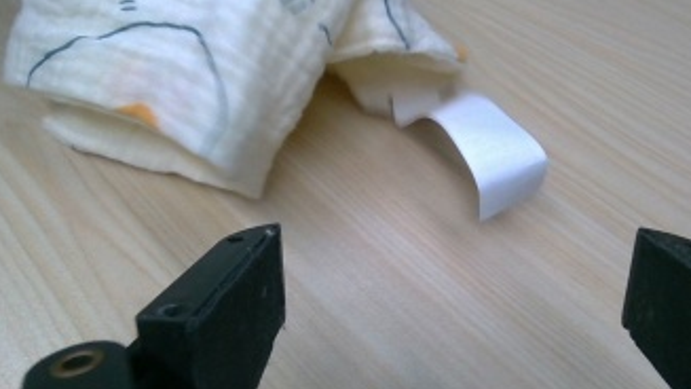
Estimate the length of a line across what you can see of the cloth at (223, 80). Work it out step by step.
Actual size ≈ 18.7 cm
Endpoints: (5, 80), (459, 80)
Size in the image = 459 - 5 = 454 px
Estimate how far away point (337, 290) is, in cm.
15.2
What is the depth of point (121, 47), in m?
0.158
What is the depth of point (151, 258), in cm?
14.9
